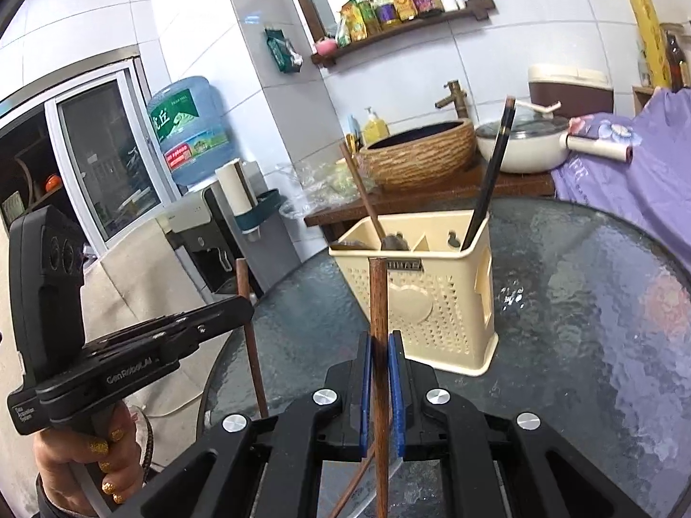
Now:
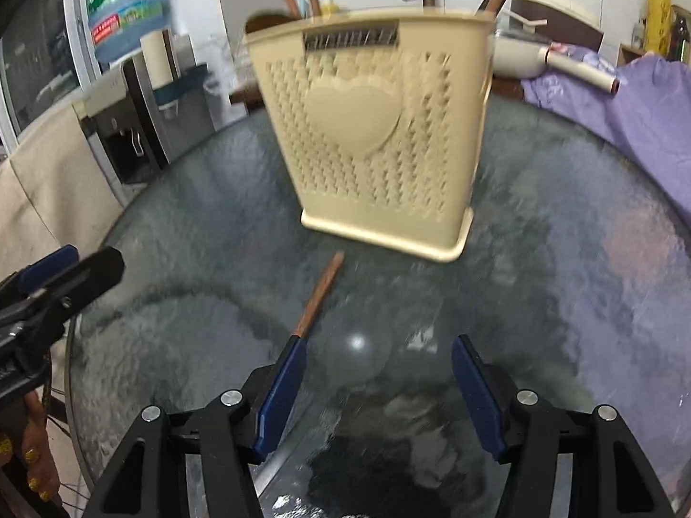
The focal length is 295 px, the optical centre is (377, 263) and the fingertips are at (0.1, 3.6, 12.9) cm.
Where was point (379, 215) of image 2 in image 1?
[432, 351]
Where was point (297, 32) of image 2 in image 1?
[365, 256]
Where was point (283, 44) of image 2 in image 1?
[357, 260]
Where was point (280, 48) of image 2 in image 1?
[356, 262]
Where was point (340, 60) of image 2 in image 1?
[393, 275]
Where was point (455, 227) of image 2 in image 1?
[479, 355]
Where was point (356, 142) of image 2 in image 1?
[411, 316]
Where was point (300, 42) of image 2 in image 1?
[367, 261]
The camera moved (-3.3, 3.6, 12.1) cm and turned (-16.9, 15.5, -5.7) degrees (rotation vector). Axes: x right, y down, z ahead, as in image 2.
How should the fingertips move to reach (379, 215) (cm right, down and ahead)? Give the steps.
Match in image 1: (432, 351)
Lens distortion: too large to triangulate
Estimated depth ≈ 20.1 cm
Right of the camera = (x - centre x) * depth / focal length = (379 - 377) * 20.1 / 295 = 0.1 cm
Down from the camera = (y - centre y) * depth / focal length = (215 - 263) * 20.1 / 295 = -3.3 cm
From the fingertips = (right, down, depth) - fingertips = (0.1, -3.3, 20.1) - (0.1, 3.6, 12.9) = (0.0, -6.9, 7.2) cm
If I closed now, would that point be between the fingertips? no
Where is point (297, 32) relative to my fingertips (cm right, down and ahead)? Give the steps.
Match in image 1: (365, 256)
Lens distortion: too large to triangulate
Estimated depth ≈ 11.4 cm
Right of the camera ≈ -4.2 cm
Down from the camera ≈ -12.1 cm
From the fingertips = (right, down, depth) - fingertips = (-4.2, -12.1, 11.4) - (0.1, 3.6, 12.9) = (-4.3, -15.7, -1.5) cm
If I closed now, would that point be between the fingertips? no
